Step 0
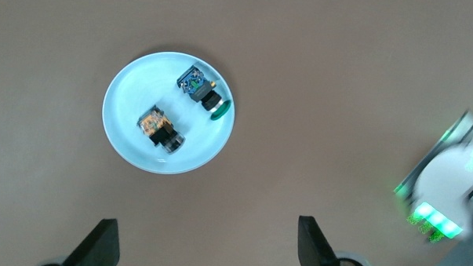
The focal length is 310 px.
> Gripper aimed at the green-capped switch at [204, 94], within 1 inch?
no
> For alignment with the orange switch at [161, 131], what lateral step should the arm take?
left by 3.3 inches
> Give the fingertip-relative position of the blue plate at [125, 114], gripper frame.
left by 5.5 inches, up by 1.2 inches, forward by 11.0 inches
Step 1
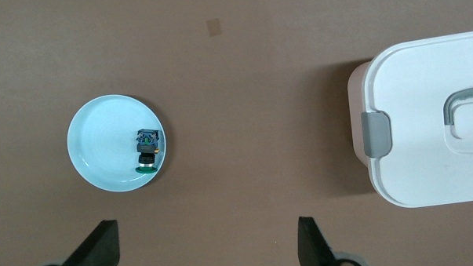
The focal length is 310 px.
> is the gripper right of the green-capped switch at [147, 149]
yes
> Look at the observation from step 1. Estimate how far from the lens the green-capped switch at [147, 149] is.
21.7 inches
